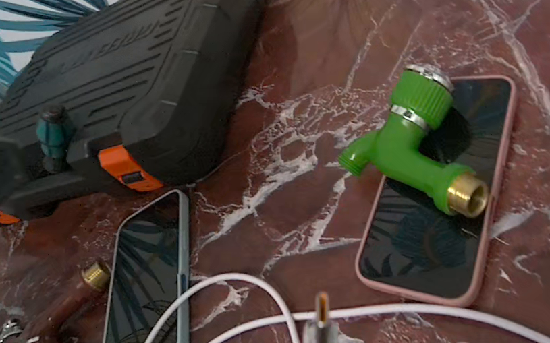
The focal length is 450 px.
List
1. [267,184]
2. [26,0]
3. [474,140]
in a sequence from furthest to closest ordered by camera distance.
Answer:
[26,0] > [267,184] > [474,140]

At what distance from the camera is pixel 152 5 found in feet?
1.754

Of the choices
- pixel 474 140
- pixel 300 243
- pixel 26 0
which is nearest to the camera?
pixel 474 140

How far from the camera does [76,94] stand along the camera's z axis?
49.8cm

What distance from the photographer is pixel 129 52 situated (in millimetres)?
488

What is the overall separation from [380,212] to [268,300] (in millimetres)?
95

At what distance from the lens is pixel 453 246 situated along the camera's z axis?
0.253 meters

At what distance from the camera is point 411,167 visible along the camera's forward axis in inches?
10.68

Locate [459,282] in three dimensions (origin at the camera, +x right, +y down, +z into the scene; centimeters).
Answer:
(10.0, 5.5, 24.0)

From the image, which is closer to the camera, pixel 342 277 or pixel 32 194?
pixel 342 277

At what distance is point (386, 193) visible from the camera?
29.9 centimetres

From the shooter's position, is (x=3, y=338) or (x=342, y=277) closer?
(x=342, y=277)

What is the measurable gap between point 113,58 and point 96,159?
133 millimetres

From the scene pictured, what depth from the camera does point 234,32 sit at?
471 millimetres

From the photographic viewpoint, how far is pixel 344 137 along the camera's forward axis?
0.362 meters

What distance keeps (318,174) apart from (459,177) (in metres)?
0.131

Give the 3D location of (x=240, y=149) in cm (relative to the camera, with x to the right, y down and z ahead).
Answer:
(-3.0, -2.0, 42.6)

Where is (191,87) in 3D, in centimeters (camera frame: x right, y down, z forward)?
(-7.2, -7.0, 40.5)

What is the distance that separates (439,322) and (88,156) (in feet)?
1.056

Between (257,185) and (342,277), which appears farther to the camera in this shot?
(257,185)

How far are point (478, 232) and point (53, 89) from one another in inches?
19.39

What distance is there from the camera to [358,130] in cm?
35.8

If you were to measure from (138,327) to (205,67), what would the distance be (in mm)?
212
